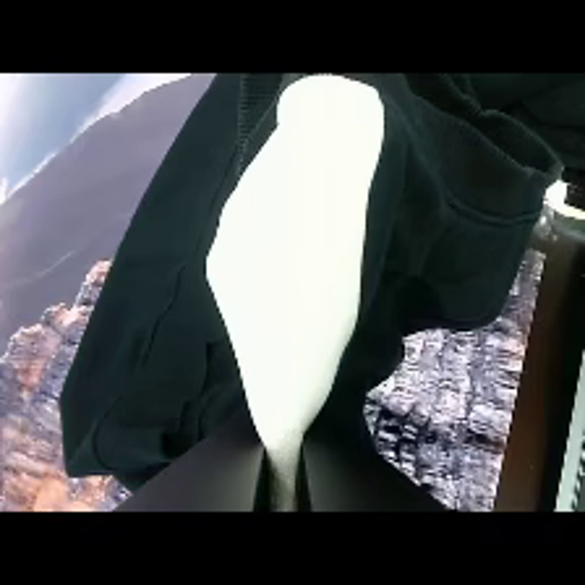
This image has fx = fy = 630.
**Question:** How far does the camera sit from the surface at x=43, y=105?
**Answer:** 0.525 m

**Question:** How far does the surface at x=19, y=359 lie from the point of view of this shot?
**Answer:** 0.453 m

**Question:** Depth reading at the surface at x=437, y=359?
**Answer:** 0.408 m

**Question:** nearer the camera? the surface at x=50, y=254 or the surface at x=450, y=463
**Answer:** The surface at x=450, y=463

